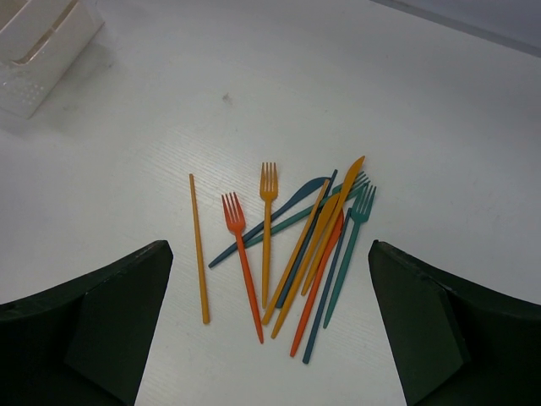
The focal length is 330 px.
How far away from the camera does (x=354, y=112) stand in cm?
45.5

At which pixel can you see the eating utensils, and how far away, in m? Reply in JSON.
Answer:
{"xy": [298, 246], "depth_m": 0.393}

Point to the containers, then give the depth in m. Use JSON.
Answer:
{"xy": [38, 51], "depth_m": 0.406}

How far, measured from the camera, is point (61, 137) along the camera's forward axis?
0.464 metres

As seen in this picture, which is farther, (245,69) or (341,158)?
(245,69)

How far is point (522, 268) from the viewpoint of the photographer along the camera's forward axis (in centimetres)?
38.3

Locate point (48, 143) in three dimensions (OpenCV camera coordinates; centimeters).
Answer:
(-30.7, -8.2, 46.2)

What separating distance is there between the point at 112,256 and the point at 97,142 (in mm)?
164

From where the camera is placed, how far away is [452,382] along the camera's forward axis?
0.081 meters

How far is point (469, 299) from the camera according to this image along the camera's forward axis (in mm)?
79

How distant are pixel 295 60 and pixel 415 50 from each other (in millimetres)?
176

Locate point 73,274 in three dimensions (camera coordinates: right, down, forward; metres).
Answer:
(-0.237, 0.089, 0.403)

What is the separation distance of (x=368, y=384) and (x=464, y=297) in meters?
0.327

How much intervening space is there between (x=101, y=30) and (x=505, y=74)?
1.999 feet

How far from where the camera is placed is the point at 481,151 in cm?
42.9

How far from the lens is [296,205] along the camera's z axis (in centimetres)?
41.9

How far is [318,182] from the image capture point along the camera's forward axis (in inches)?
16.76

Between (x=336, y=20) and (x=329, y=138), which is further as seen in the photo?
(x=336, y=20)

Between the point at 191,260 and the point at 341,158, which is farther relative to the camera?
the point at 341,158
